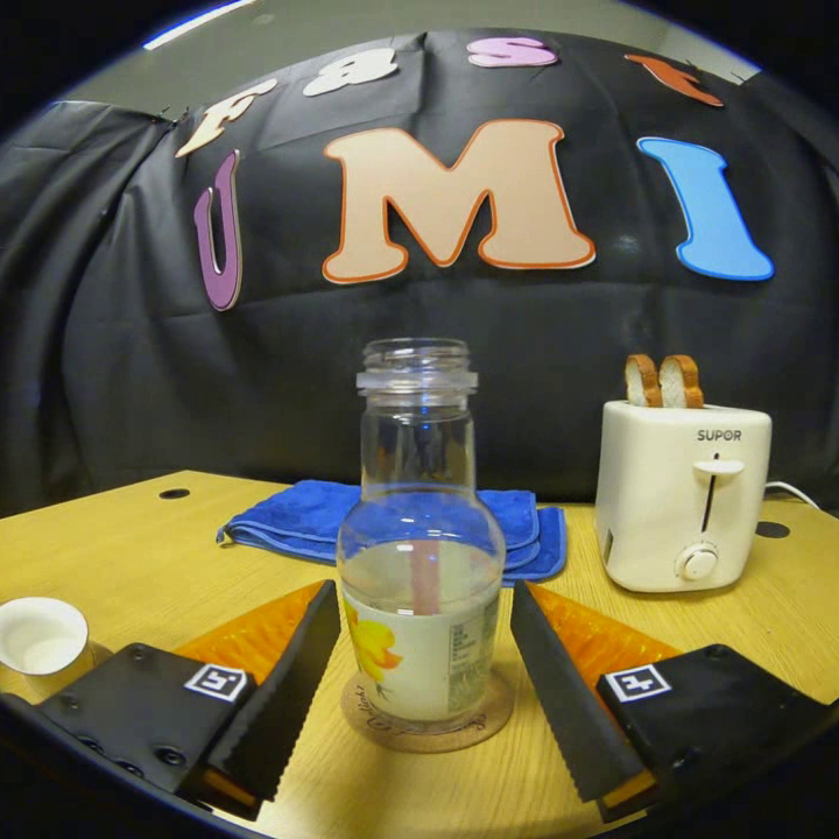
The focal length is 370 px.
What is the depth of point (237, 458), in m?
0.622
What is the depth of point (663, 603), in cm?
22.5
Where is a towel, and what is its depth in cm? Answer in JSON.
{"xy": [310, 517], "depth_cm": 40.4}
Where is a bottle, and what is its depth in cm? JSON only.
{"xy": [421, 559], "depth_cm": 10.7}
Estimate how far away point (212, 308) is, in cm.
56.2
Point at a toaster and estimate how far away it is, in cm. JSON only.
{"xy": [679, 495], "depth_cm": 21.7}
